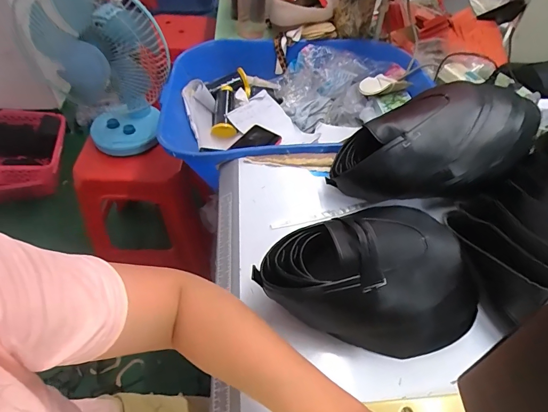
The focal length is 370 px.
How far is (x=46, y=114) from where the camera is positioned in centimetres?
144.8

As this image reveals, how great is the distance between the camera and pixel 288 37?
1027 millimetres

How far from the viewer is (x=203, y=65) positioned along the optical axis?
95.9 centimetres

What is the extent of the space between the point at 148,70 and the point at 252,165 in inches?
15.76

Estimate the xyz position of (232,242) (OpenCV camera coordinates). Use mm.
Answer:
(-63, 54, 555)

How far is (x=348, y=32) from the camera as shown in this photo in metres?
1.057

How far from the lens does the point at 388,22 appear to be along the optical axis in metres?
1.071

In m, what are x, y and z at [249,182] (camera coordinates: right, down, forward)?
(-0.043, -0.041, 0.635)

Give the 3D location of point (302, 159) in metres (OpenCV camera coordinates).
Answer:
(0.053, -0.085, 0.680)

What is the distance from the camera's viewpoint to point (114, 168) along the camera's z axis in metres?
1.006

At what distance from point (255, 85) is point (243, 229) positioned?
1.972 feet

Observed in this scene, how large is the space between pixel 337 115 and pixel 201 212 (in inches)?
20.16

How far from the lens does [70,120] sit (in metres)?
1.657

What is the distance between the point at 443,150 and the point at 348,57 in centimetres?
57.5

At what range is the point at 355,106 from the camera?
946 mm

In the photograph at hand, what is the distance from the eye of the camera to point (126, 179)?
1007mm

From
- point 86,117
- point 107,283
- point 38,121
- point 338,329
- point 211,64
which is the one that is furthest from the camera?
point 86,117

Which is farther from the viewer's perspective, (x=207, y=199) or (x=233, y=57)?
(x=207, y=199)

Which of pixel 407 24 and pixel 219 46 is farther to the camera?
pixel 407 24

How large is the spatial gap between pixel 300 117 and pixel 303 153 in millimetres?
308

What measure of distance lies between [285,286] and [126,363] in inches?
36.30

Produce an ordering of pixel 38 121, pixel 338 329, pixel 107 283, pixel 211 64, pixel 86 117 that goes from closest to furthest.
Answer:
1. pixel 107 283
2. pixel 338 329
3. pixel 211 64
4. pixel 38 121
5. pixel 86 117
